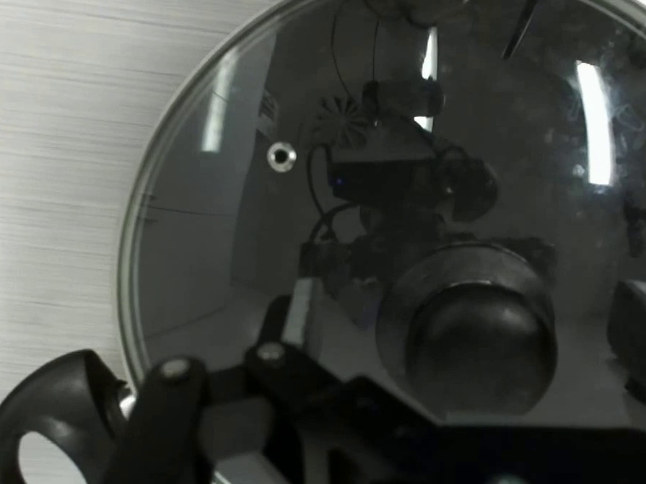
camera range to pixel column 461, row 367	5.5 inches
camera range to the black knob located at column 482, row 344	5.5 inches
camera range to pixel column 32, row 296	13.0 inches
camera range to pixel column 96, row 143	12.0 inches
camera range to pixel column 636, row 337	5.5 inches
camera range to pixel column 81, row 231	12.5 inches
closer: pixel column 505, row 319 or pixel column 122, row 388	pixel column 505, row 319
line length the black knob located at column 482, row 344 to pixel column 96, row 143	9.8 inches
